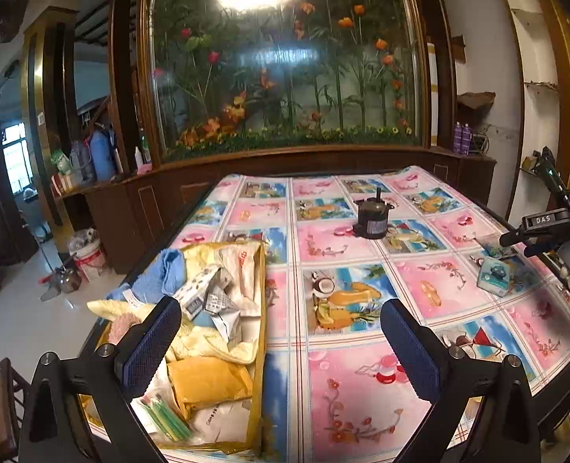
> Is the point at (239, 121) nearer the camera than the point at (241, 296), or is it the reverse?
The point at (241, 296) is closest.
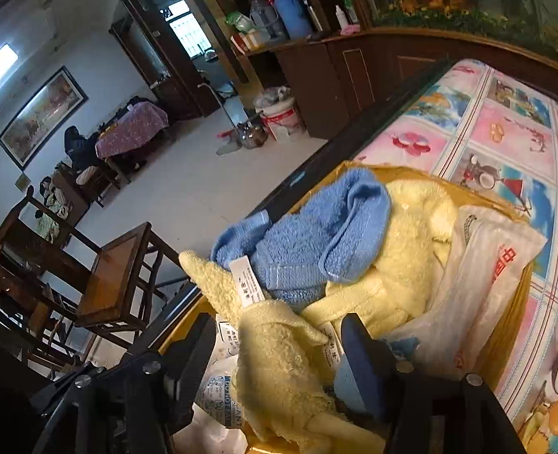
> Is the point at (268, 401) nearer the camera than the point at (372, 260), or is it the reverse?
The point at (268, 401) is closest.
